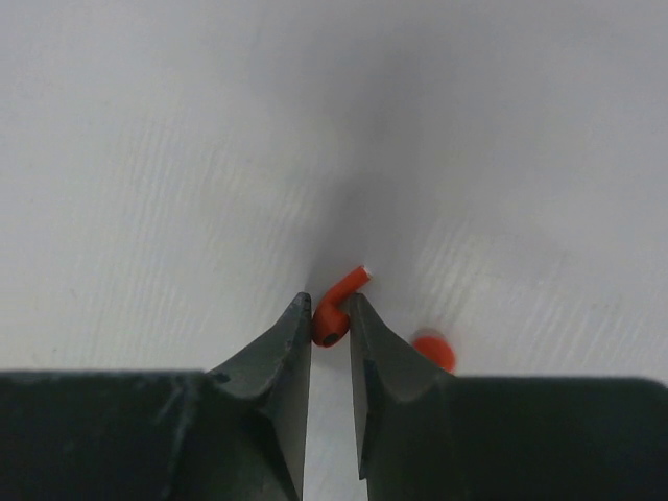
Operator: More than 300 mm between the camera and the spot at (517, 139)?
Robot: no
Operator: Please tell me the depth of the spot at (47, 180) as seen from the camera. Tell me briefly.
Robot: It's roughly 151 mm from the lens.
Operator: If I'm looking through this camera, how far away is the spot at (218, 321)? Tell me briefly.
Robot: Maybe 156 mm.
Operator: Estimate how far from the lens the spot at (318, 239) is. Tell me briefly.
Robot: The depth is 147 mm.
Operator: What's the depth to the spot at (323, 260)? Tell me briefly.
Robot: It's roughly 148 mm from the lens.
